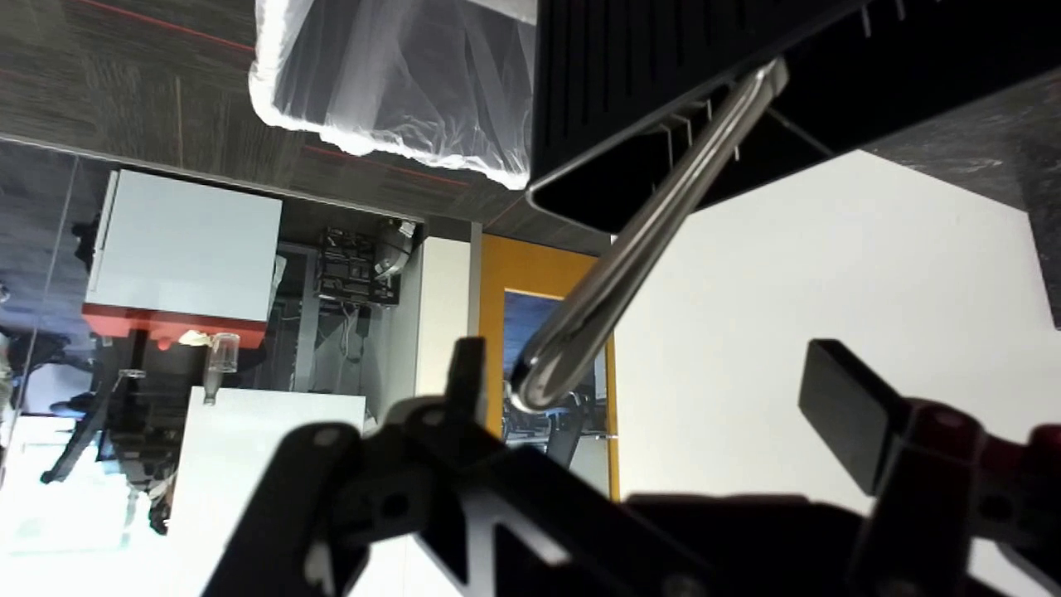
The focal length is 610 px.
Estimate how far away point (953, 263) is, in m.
0.571
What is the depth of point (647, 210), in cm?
16.2
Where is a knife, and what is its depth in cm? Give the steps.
Pixel: (640, 252)
Endpoints: (521, 410), (758, 67)
Span in pixels = sqrt((758 - 521)^2 + (410 - 67)^2) = 417 px
True span ≈ 11.1 cm
Depth = focal length * true span / span in pixels = 610 * 11.1 / 417 = 16.2 cm
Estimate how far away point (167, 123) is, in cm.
203.8
